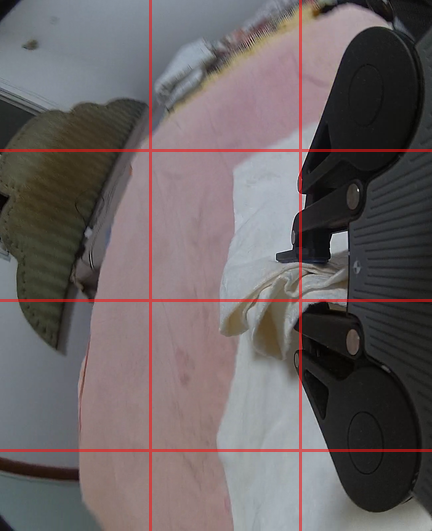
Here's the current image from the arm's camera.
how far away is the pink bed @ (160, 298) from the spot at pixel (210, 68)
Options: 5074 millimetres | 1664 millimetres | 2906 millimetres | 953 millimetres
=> 953 millimetres
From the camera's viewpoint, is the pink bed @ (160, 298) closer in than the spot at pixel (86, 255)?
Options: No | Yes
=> Yes
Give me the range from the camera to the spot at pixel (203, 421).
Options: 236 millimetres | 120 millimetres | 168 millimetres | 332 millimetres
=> 236 millimetres
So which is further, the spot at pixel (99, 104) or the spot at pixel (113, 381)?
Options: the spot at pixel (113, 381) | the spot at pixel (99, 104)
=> the spot at pixel (99, 104)
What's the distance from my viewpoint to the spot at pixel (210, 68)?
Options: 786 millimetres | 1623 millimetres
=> 786 millimetres
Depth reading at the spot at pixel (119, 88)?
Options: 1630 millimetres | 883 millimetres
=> 1630 millimetres
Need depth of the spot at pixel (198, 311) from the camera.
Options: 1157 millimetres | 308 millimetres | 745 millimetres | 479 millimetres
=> 308 millimetres
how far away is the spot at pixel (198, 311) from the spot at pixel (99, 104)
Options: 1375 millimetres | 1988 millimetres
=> 1988 millimetres
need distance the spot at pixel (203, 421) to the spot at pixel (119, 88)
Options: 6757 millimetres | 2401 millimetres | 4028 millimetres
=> 2401 millimetres
